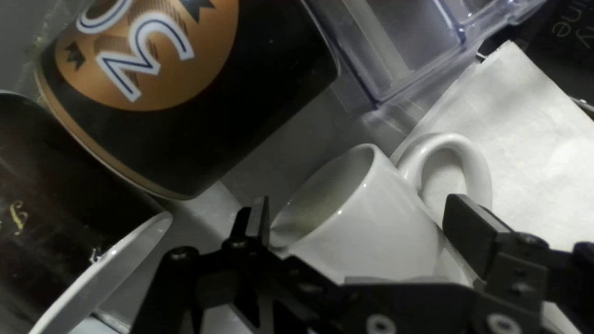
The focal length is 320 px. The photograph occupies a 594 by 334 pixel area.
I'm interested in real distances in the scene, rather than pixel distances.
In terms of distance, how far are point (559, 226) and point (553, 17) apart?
0.11 m

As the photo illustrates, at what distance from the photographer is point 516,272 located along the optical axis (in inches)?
3.55

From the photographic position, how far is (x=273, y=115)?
132 mm

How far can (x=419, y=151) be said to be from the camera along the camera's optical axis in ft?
0.52

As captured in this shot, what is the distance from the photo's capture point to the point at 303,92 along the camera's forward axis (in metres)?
0.13

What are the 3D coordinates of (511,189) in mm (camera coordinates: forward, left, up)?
(170, -112, -12)

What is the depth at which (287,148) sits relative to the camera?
19.5cm

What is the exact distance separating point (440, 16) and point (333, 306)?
108 millimetres

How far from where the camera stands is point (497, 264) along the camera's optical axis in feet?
0.31

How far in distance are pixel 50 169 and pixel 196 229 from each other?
0.09 meters

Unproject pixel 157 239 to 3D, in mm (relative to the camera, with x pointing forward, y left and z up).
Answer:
(202, 88, -46)

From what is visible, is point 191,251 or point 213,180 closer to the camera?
point 191,251

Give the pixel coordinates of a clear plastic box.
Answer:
[394,45]

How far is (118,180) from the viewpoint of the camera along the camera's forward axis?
0.16 meters

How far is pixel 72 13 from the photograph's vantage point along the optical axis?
19.3 centimetres

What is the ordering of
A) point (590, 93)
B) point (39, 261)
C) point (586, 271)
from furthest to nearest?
point (590, 93)
point (39, 261)
point (586, 271)

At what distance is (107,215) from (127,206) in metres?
0.01

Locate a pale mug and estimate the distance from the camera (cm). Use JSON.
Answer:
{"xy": [390, 233], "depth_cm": 13.6}
